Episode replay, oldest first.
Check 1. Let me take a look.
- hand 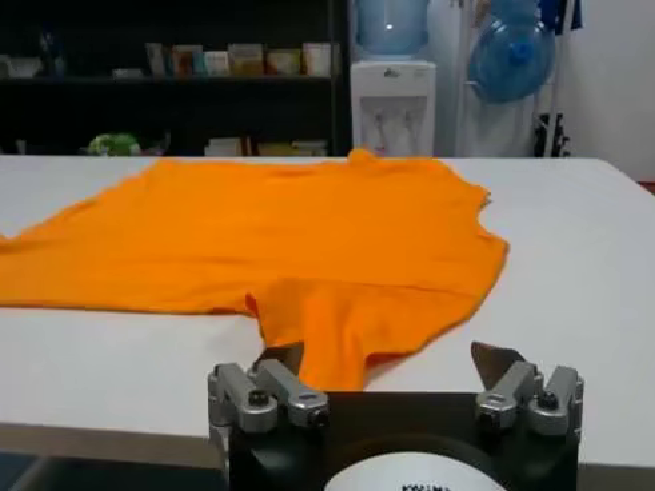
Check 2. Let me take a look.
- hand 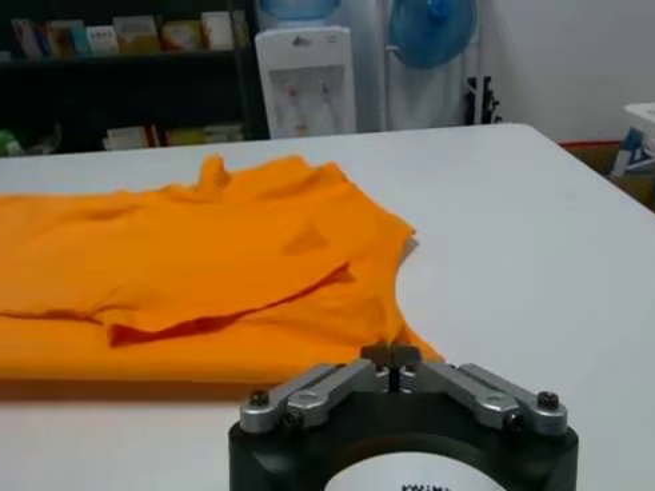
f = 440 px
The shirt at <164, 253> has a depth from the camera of 0.369 meters.
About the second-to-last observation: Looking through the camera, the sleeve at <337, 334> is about 0.326 meters away.
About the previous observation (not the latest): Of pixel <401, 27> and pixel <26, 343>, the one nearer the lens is pixel <26, 343>.
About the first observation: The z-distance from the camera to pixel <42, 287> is 0.437 meters.
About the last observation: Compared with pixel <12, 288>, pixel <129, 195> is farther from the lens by 0.132 meters.
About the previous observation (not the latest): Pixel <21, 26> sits 2.075 meters from the camera.
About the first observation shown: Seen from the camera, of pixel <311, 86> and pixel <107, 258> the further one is pixel <311, 86>.
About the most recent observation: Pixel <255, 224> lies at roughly 0.396 meters from the camera.
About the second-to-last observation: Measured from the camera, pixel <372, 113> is 1.584 meters away.
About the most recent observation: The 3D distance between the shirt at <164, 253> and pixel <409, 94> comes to 1.628 meters.
